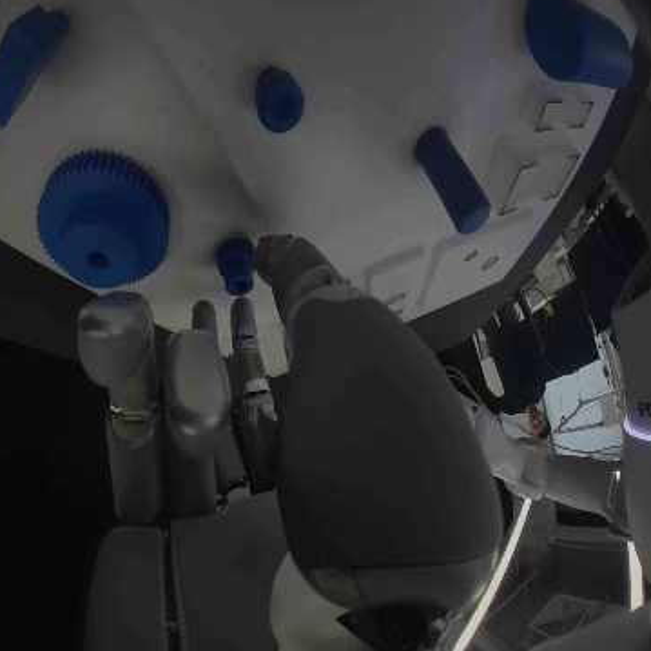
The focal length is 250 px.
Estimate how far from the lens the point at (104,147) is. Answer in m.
0.056

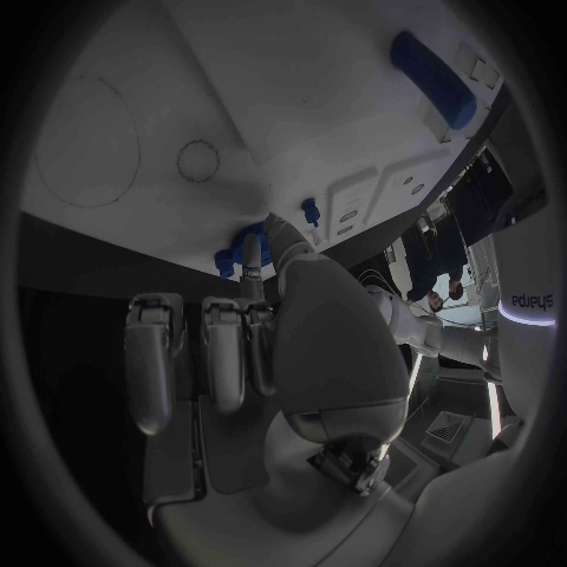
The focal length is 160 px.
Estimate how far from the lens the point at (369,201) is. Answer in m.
0.171

